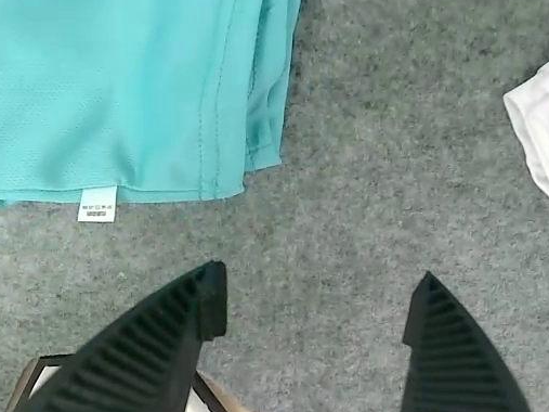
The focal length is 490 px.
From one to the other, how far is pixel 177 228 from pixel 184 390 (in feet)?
0.44

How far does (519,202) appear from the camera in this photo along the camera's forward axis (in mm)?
243

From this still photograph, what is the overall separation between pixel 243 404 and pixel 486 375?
200 millimetres

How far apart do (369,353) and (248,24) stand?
0.18 meters

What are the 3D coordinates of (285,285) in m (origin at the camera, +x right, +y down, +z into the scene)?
(0.005, 0.040, 0.246)

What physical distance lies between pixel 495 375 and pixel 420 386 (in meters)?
0.01

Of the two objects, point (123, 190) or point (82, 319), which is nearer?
point (123, 190)

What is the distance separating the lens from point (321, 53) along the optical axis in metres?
0.21

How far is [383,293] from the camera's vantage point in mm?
252

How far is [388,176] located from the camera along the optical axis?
232mm

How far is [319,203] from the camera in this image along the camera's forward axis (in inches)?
9.20

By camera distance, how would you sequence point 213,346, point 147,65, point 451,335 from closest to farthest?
1. point 451,335
2. point 147,65
3. point 213,346

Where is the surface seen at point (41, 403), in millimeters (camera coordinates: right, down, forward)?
(-38, 33, 80)

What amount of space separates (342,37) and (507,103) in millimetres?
80

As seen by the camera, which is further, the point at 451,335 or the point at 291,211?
the point at 291,211

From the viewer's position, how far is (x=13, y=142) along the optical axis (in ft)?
0.63

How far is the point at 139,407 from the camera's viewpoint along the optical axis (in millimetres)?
85

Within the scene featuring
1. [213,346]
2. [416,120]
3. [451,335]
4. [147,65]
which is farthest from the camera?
[213,346]

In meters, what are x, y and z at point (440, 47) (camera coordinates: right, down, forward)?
(0.072, -0.070, 0.216)

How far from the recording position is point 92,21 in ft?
0.61

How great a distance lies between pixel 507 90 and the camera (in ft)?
0.74

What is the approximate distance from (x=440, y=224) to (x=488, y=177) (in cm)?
3.2

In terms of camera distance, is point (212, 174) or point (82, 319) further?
point (82, 319)
